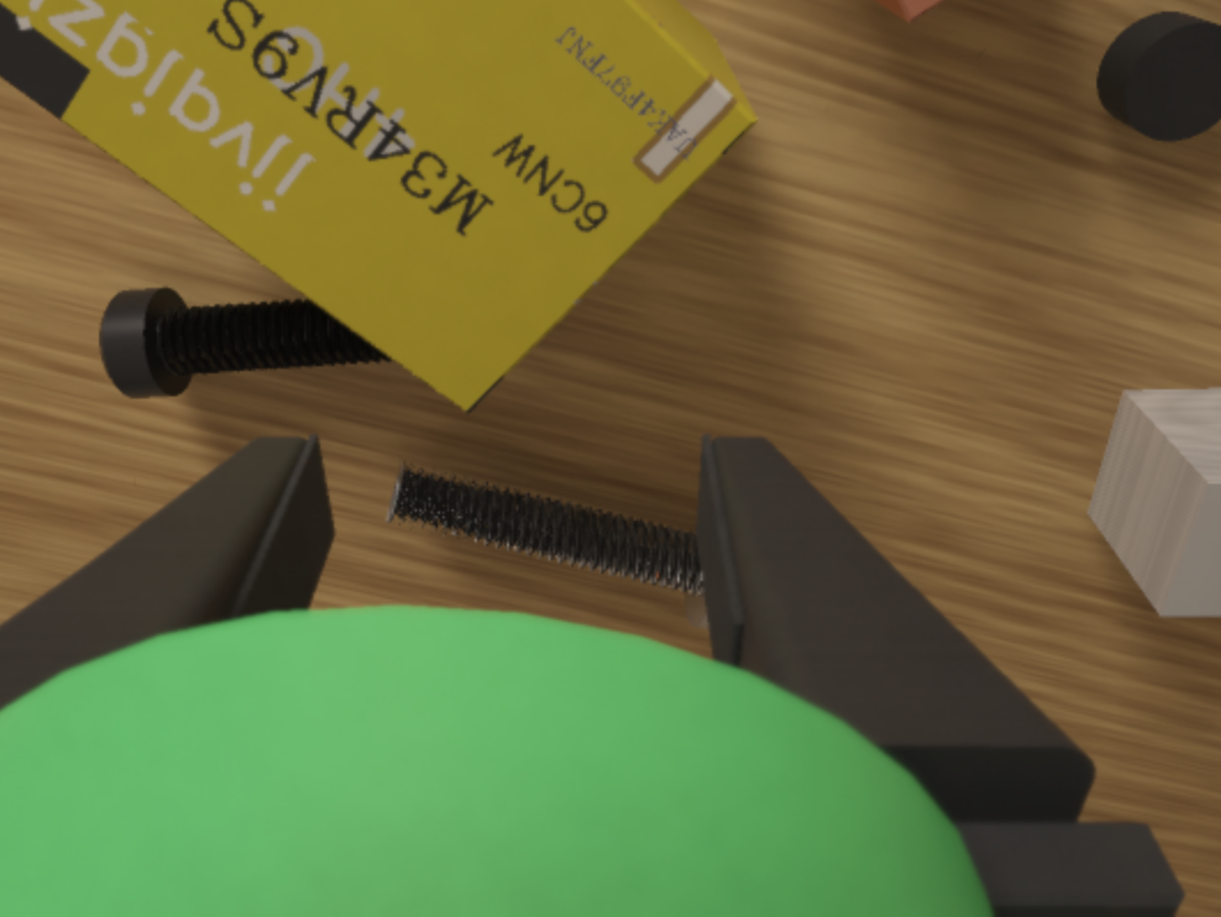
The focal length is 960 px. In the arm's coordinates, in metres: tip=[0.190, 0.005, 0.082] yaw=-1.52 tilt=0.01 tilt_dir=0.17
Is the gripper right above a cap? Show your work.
Cap: pixel (1171, 74)
Spot straight below the gripper: (534, 314)
Gap right in the picture ~ 0.121 m
Gap up in the picture ~ 0.025 m
Picture right, in the arm's axes = (cos(yaw), sin(yaw)) = (cos(-1.52), sin(-1.52)) = (0.051, -0.999)
Picture up, in the arm's axes = (-sin(yaw), cos(yaw)) = (0.999, 0.051)
Move = gap right * picture right + gap up * picture up = 0.121 * (0.051, -0.999) + 0.025 * (0.999, 0.051) = (0.031, -0.120) m
New position = tip + move = (0.190, 0.005) + (0.031, -0.120) = (0.221, -0.115) m
Length of the move = sqrt(0.031**2 + (-0.120)**2) = 0.124 m
Lined up (within 0.02 m)? 0.124 >= 0.02, so no
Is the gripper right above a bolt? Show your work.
Bolt: pixel (215, 339)
Spot straight below the gripper: (534, 314)
Gap right in the picture ~ -0.073 m
Gap up in the picture ~ -0.029 m
Picture right, in the arm's axes = (cos(yaw), sin(yaw)) = (cos(-1.52), sin(-1.52)) = (0.051, -0.999)
Picture up, in the arm's axes = (-sin(yaw), cos(yaw)) = (0.999, 0.051)
Move = gap right * picture right + gap up * picture up = -0.073 * (0.051, -0.999) + (-0.029) * (0.999, 0.051) = (-0.033, 0.071) m
New position = tip + move = (0.190, 0.005) + (-0.033, 0.071) = (0.157, 0.076) m
Length of the move = sqrt((-0.033)**2 + 0.071**2) = 0.078 m
Lined up (within 0.02 m)? 0.078 >= 0.02, so no
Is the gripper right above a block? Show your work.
Block: pixel (1215, 501)
Spot straight below the gripper: (534, 314)
Gap right in the picture ~ 0.142 m
Gap up in the picture ~ -0.058 m
Picture right, in the arm's axes = (cos(yaw), sin(yaw)) = (cos(-1.52), sin(-1.52)) = (0.051, -0.999)
Picture up, in the arm's axes = (-sin(yaw), cos(yaw)) = (0.999, 0.051)
Move = gap right * picture right + gap up * picture up = 0.142 * (0.051, -0.999) + (-0.058) * (0.999, 0.051) = (-0.051, -0.145) m
New position = tip + move = (0.190, 0.005) + (-0.051, -0.145) = (0.139, -0.140) m
Length of the move = sqrt((-0.051)**2 + (-0.145)**2) = 0.154 m
Lined up (within 0.02 m)? 0.154 >= 0.02, so no
